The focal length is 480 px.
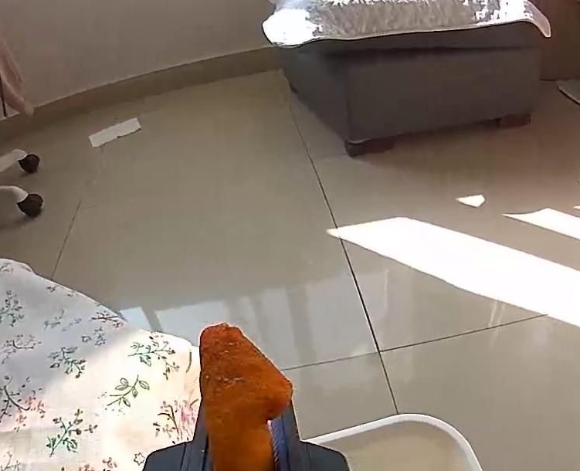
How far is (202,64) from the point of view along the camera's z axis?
1675mm

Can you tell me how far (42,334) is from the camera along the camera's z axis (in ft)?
1.39

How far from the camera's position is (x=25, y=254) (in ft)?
3.24

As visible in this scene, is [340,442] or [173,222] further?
[173,222]

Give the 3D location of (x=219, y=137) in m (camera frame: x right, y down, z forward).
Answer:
(-0.190, -0.275, 1.294)

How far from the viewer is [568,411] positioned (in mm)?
533

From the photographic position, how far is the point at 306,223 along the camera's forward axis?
0.93 m

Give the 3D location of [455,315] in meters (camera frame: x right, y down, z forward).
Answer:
(0.256, 0.117, 0.697)

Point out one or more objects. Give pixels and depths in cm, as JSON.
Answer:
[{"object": "beige floor tiles", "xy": [518, 408], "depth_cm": 55.3}, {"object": "white rectangular plastic bin", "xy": [412, 447], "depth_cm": 29.4}]

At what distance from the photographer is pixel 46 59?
62.26 inches

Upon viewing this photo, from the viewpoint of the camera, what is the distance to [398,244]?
842mm

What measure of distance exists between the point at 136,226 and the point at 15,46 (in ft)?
3.76

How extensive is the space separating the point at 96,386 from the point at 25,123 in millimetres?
1705

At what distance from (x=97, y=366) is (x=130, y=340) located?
40 millimetres

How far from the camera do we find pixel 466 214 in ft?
2.92

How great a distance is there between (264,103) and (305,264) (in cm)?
78.1

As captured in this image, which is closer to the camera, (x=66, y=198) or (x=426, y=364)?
(x=426, y=364)

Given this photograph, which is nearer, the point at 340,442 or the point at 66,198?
the point at 340,442
